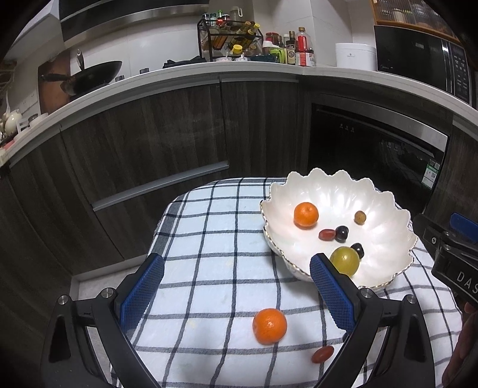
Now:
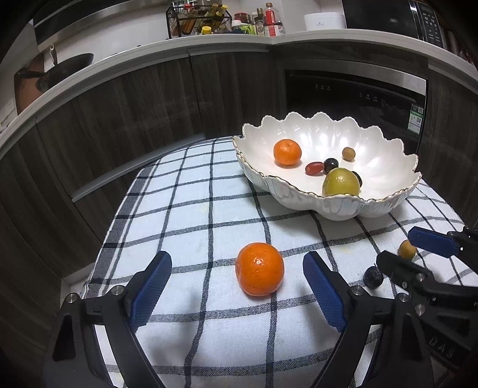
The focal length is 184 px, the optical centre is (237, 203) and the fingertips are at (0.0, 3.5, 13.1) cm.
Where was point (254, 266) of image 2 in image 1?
[267, 328]
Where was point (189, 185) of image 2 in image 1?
[216, 235]
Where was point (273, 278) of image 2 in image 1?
[278, 335]
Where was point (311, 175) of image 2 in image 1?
[323, 240]
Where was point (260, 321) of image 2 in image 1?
[264, 359]
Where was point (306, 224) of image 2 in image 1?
[310, 290]
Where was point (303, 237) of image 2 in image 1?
[305, 299]
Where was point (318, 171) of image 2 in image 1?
[330, 238]
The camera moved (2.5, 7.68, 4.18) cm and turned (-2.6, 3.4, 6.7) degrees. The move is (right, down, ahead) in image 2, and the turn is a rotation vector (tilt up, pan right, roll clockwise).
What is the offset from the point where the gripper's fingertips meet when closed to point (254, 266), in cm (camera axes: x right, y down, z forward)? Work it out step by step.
Same point in image 1: (267, 328)
Lens distortion: too large to triangulate
Depth ≈ 12.9 cm
Right of the camera ≈ 1.3 cm
Down from the camera ≈ 4.6 cm
Offset = (right, down, depth) − fingertips = (1.3, 4.6, 12.9) − (0.0, 3.5, 13.1) = (1.3, 1.1, -0.2) cm
Would closing now pinch that exact spot? maybe
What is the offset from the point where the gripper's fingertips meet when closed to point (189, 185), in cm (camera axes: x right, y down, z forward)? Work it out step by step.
Same point in image 1: (216, 235)
Lens distortion: small
With the camera's turn undone = (216, 235) rotated by (2.6, -3.4, -6.7) degrees = (208, 230)
Parallax in y = 230 − 185 = 45 px
Pixels from centre = 230 − 203 = 27 px
Depth = (focal length × move down − pixels from centre × move ahead) ÷ parallax = (184 × 7.68 − 27 × 4.18) ÷ 45 = (1413.12 − 112.86) ÷ 45 = 1300.26 ÷ 45 = 28.9 cm
Right of the camera = (x − centre x) × depth ÷ focal length = (189 − 237) × 28.9 ÷ 184 = -7.5 cm
Down from the camera = (y − centre y) × depth ÷ focal length = (185 − 203) × 28.9 ÷ 184 = -2.8 cm
Offset = (right, down, depth) − fingertips = (-7.5, -2.8, 28.9) − (0.0, 3.5, 13.1) = (-7.5, -6.3, 15.8) cm
Would closing now pinch that exact spot? no
